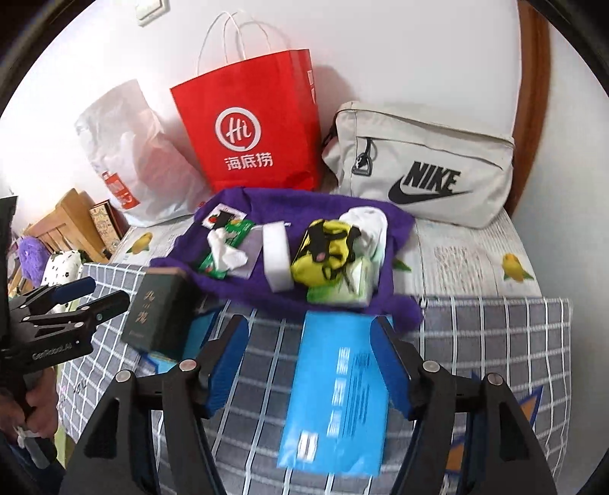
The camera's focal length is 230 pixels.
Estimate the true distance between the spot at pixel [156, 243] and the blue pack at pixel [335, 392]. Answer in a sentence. A straight line from the spot at pixel [156, 243] to the blue pack at pixel [335, 392] would be 45.5 cm long.
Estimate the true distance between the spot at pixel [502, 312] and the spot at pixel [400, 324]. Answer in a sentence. A straight line from the spot at pixel [502, 312] to the spot at pixel [400, 324] would be 15.1 cm long.
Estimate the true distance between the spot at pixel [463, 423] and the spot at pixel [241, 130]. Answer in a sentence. A straight line from the spot at pixel [463, 423] to the spot at pixel [241, 130] would be 51.4 cm long.
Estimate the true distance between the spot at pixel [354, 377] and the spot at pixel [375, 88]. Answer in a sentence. A straight line from the spot at pixel [354, 377] to the spot at pixel [375, 88] would be 47.9 cm long.
